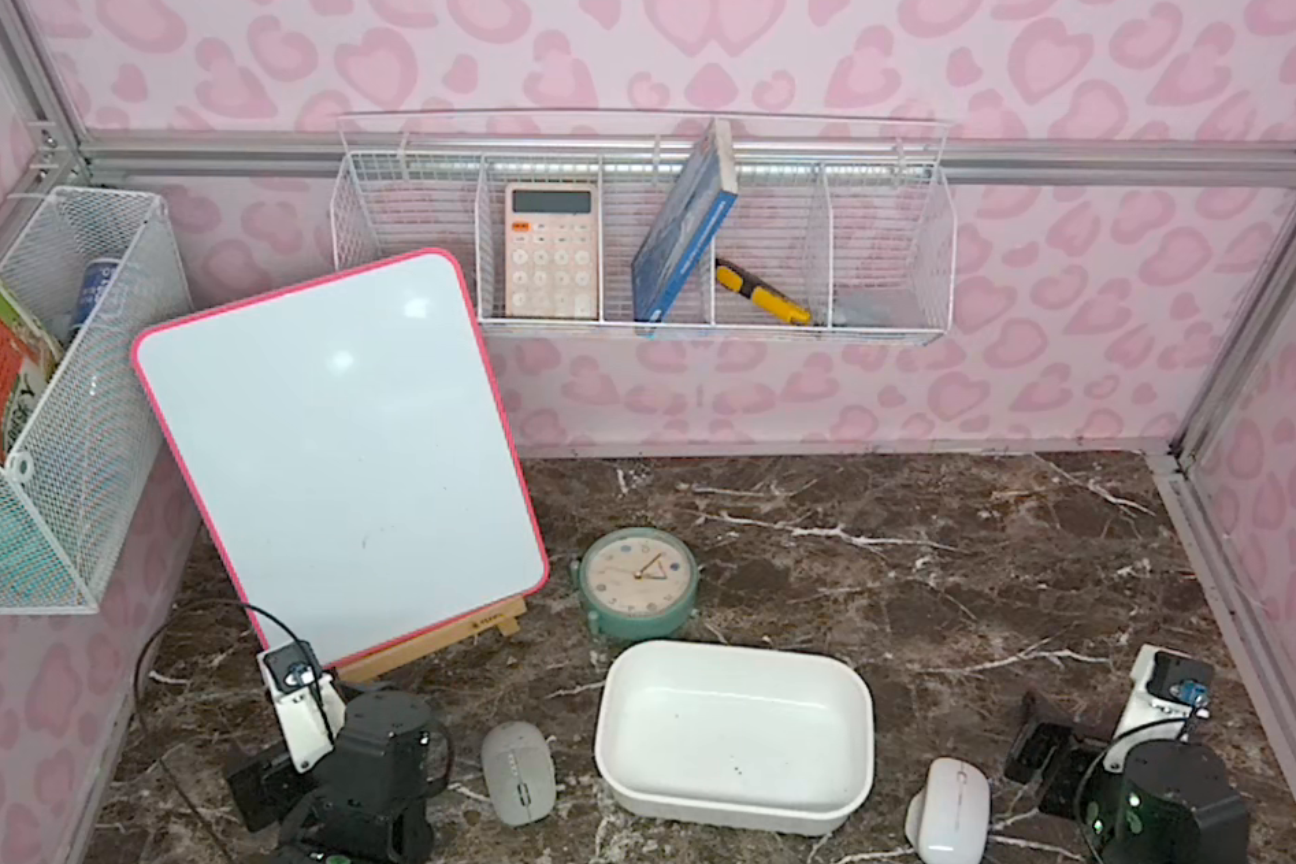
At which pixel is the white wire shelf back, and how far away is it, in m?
(619, 221), 1.010 m
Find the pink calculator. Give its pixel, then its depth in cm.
(552, 233), 96.5 cm
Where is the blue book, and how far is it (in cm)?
(693, 221), 89.2 cm
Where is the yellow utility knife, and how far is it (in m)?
(738, 280), 0.999 m
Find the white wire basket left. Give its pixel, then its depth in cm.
(44, 527), 74.3 cm
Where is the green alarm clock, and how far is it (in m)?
(637, 582), 1.074 m
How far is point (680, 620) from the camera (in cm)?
106.5
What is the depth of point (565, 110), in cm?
95.6
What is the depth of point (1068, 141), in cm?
98.0
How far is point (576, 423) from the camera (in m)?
1.248
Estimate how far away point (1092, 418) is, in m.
1.244
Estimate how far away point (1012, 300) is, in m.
1.120
